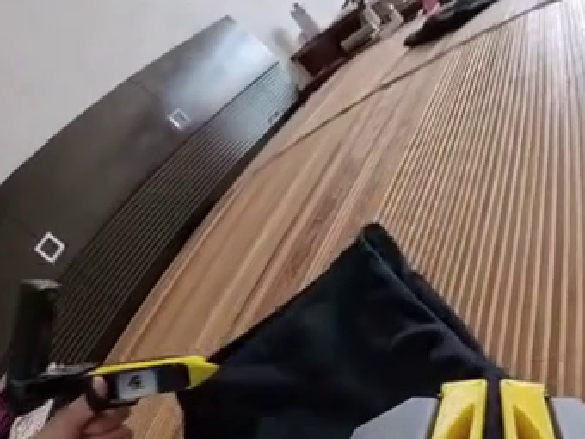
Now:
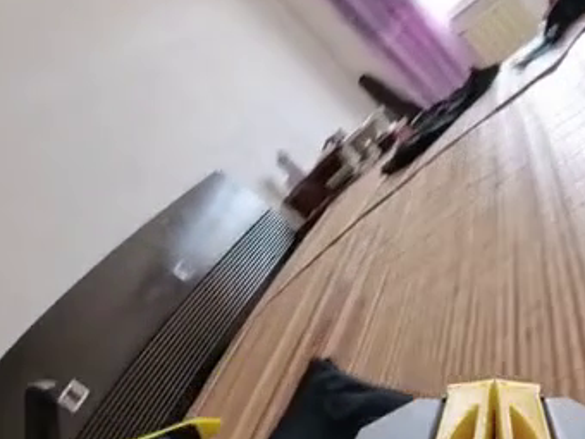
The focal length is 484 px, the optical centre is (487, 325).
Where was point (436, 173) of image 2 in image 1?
[470, 58]
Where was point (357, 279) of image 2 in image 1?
[368, 160]
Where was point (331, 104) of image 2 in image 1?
out of view
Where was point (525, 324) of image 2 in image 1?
[570, 282]
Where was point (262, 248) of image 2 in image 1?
[263, 103]
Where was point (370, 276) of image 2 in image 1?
[384, 159]
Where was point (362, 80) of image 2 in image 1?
out of view
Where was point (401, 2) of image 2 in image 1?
out of view
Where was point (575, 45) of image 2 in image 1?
out of view
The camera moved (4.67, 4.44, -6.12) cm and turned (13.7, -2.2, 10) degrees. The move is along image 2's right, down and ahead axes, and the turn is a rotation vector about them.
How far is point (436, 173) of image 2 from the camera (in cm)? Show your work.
In image 1: (470, 58)
Lens distortion: too large to triangulate
Depth by eye ≈ 117.9 cm
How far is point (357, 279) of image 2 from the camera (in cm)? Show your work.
In image 1: (368, 160)
Lens distortion: too large to triangulate
Depth by eye ≈ 97.4 cm
